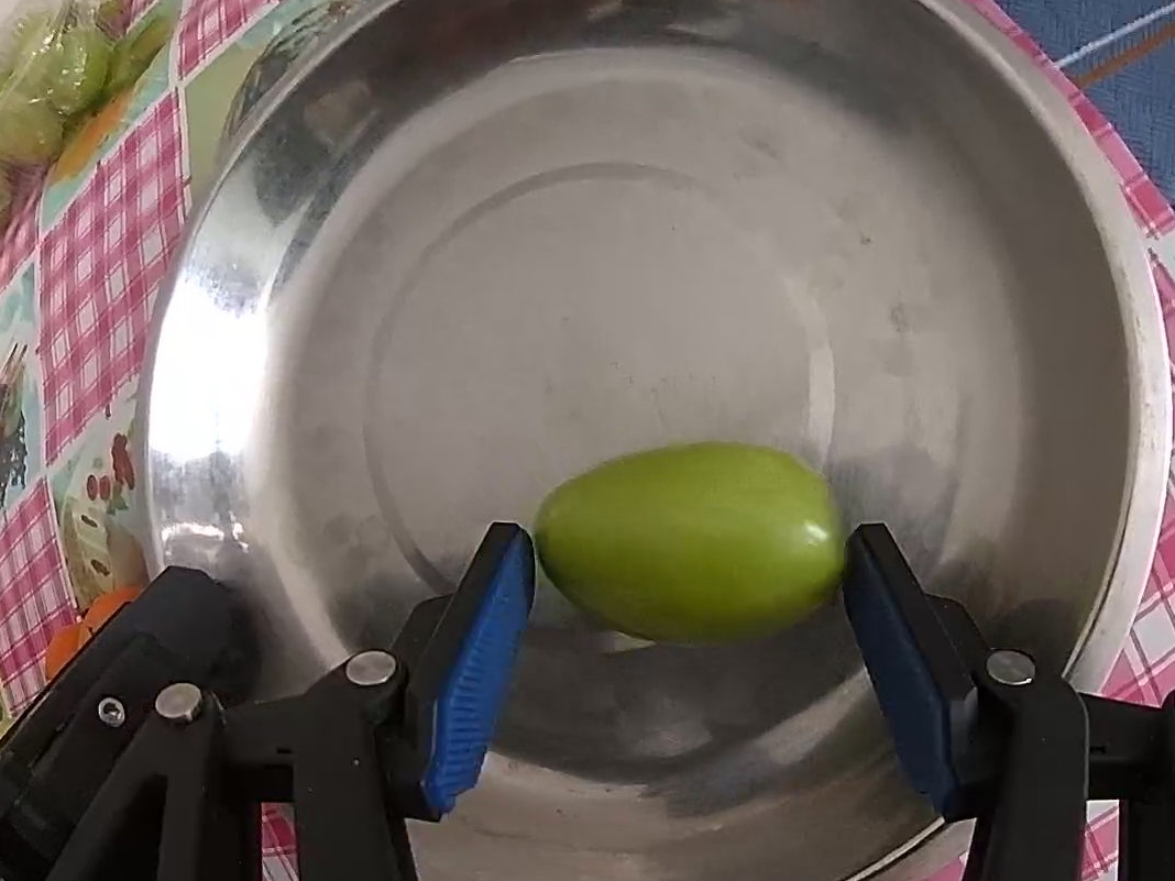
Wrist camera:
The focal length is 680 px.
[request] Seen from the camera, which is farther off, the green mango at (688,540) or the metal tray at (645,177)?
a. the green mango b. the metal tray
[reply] b. the metal tray
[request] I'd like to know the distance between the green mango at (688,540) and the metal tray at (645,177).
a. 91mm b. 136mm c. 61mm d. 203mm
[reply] a. 91mm
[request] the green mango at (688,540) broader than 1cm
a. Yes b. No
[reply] a. Yes
